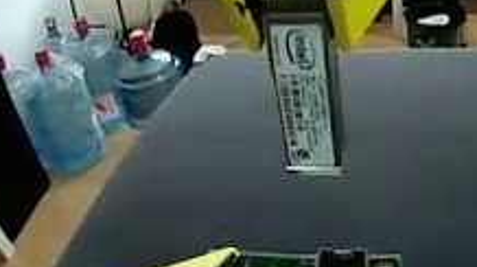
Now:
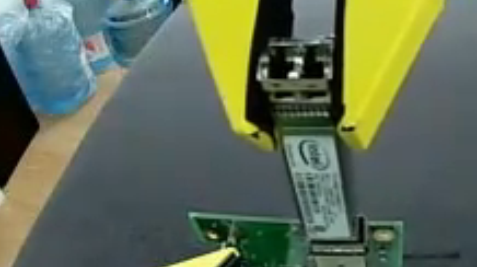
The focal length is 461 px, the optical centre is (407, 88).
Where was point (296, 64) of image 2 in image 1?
moved
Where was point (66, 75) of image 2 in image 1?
[78, 134]
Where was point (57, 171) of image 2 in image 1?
[69, 228]
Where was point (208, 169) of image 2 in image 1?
[223, 218]
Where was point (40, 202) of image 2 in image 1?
[52, 258]
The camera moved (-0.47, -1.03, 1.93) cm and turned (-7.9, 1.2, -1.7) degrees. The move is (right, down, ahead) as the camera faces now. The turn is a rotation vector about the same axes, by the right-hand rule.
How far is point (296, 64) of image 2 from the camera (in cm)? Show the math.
In image 1: it moved, so can't triangulate
Depth ≈ 10.0 cm
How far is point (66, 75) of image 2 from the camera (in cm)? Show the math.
In image 1: (78, 134)
Lens distortion: too large to triangulate
Depth ≈ 138.3 cm
